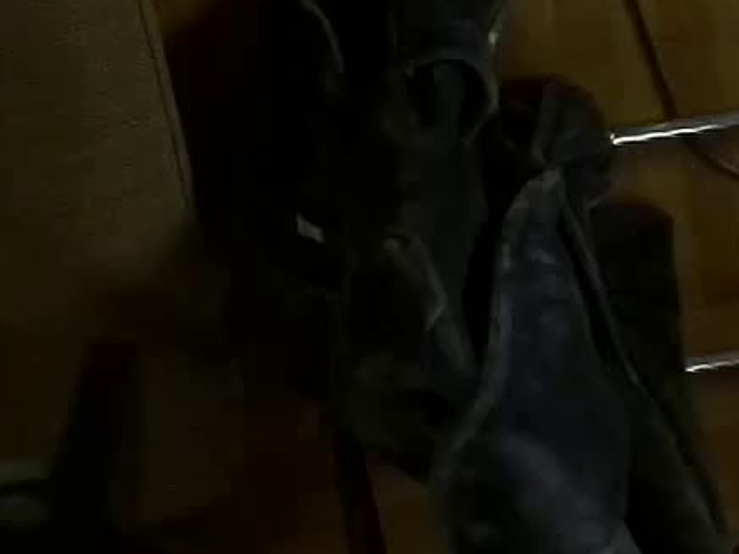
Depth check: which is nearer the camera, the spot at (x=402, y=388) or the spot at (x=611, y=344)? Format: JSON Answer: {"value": "spot at (x=402, y=388)"}
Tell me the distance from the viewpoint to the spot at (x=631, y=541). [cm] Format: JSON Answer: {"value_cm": 77.8}
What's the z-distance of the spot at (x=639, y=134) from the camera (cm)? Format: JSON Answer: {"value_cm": 133.5}
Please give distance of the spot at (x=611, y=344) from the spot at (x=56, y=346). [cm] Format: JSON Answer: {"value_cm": 48.8}
